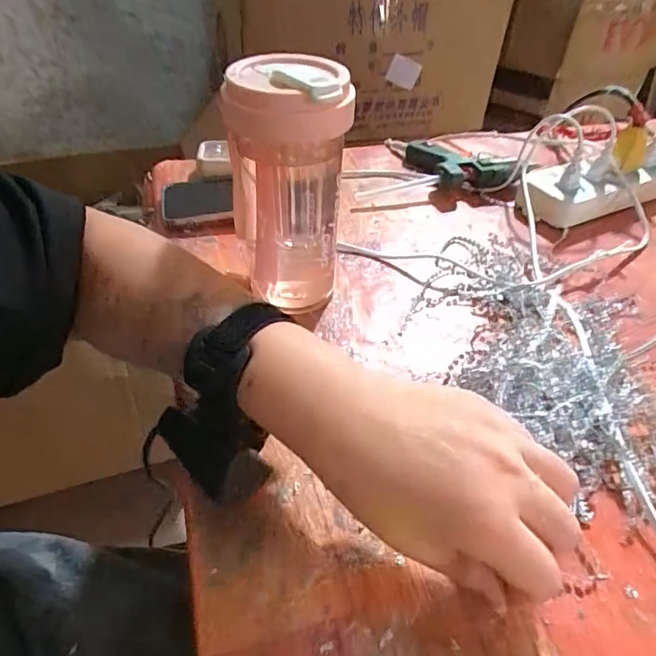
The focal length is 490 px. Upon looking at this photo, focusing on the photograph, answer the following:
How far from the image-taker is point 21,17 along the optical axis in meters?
1.782

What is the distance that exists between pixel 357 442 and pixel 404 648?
10.3cm

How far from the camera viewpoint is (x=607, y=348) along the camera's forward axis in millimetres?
370

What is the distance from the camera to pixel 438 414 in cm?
22.7

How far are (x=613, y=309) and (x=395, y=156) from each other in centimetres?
35.1

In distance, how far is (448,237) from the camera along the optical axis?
50.3 cm

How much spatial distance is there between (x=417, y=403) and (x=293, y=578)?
11.4cm

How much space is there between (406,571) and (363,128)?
1.774m

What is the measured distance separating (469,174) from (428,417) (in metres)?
0.423

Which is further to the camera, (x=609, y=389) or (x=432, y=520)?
(x=609, y=389)

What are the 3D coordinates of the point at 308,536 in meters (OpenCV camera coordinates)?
(-0.011, 0.115, 0.272)

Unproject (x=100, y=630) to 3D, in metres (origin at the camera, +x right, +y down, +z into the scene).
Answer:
(-0.153, 0.203, 0.331)

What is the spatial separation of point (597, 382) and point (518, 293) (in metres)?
0.110

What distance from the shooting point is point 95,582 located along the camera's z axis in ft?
1.186

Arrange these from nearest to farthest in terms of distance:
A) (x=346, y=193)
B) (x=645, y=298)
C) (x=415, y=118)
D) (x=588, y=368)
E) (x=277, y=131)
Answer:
(x=277, y=131) < (x=588, y=368) < (x=645, y=298) < (x=346, y=193) < (x=415, y=118)

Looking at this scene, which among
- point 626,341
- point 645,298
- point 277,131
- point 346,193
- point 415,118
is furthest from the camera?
point 415,118

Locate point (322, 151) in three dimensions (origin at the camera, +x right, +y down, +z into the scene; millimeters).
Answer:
(-3, -119, 335)

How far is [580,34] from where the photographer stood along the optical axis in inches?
61.50

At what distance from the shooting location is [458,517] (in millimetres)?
201

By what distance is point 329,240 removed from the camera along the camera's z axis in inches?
14.85

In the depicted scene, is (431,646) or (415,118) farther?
(415,118)

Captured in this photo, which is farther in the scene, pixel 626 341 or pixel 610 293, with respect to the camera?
pixel 610 293

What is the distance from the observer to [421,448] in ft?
0.704
